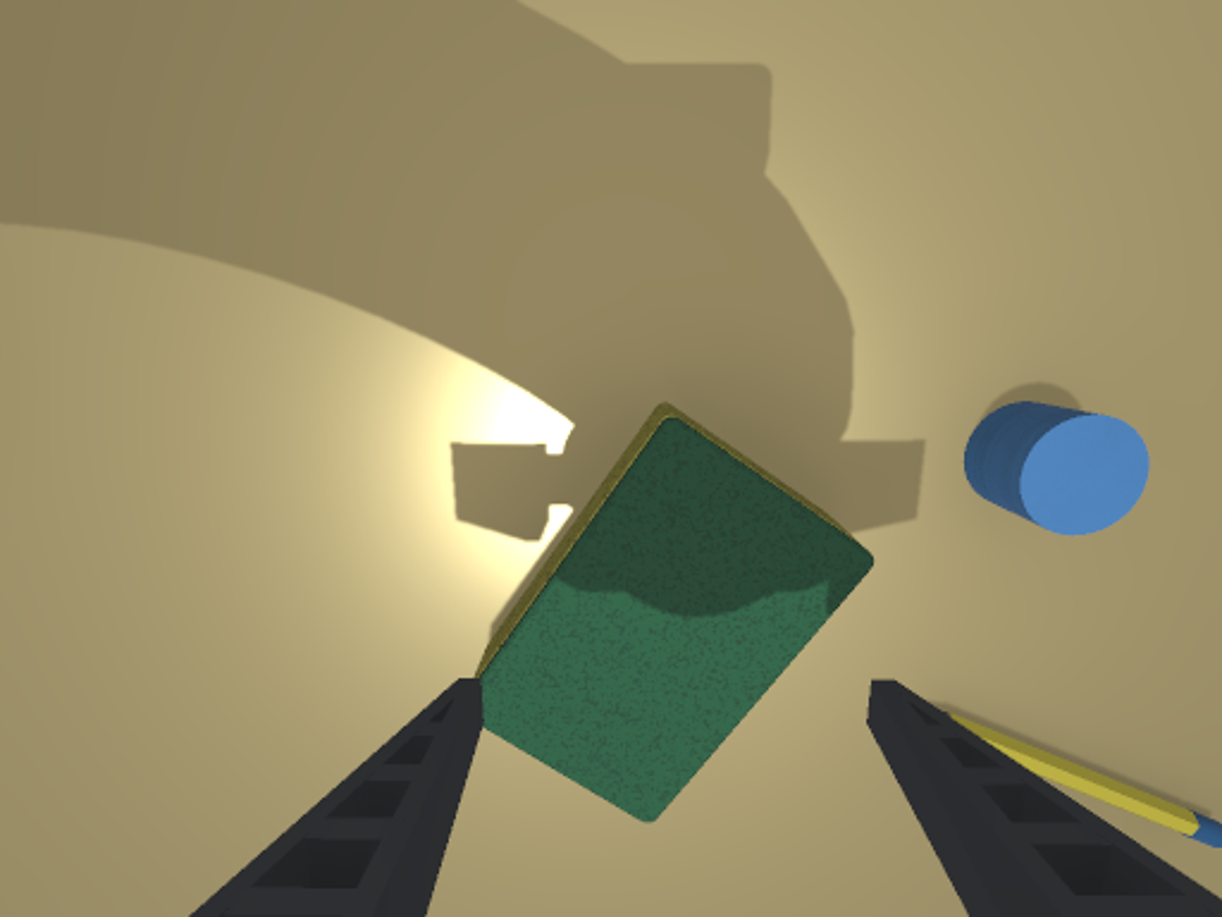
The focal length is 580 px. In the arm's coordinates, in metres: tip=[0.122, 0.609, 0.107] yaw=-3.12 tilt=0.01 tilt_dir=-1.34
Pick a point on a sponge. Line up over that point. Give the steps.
Sponge: at (664, 614)
Where the gripper would land: (663, 618)
Gap right in the picture ≈ 0.000 m
Gap up in the picture ≈ 0.001 m
Picture right, in the arm's axes = (cos(yaw), sin(yaw)) = (cos(-3.12), sin(-3.12)) = (-1.000, -0.022)
Picture up, in the arm's axes = (-sin(yaw), cos(yaw)) = (0.022, -1.000)
Move = gap right * picture right + gap up * picture up = 0.000 * (-1.000, -0.022) + 0.001 * (0.022, -1.000) = (0.000, -0.001) m
Goal = tip + move = (0.122, 0.609) + (0.000, -0.001) = (0.122, 0.608) m
Distance to move = sqrt(0.000^2 + (-0.001)^2) = 0.001 m
Lined up to begin with (within 0.02 m)? 0.001 < 0.02, so yes
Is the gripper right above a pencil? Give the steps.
Pencil: at (1103, 786)
Where the gripper would land: (663, 618)
Gap right in the picture ≈ 0.141 m
Gap up in the picture ≈ -0.072 m
Picture right, in the arm's axes = (cos(yaw), sin(yaw)) = (cos(-3.12), sin(-3.12)) = (-1.000, -0.022)
Picture up, in the arm's axes = (-sin(yaw), cos(yaw)) = (0.022, -1.000)
Move = gap right * picture right + gap up * picture up = 0.141 * (-1.000, -0.022) + (-0.072) * (0.022, -1.000) = (-0.143, 0.069) m
Goal = tip + move = (0.122, 0.609) + (-0.143, 0.069) = (-0.021, 0.678) m
Distance to move = sqrt((-0.143)^2 + 0.069^2) = 0.159 m
Lined up (within 0.02 m)? 0.159 >= 0.02, so no
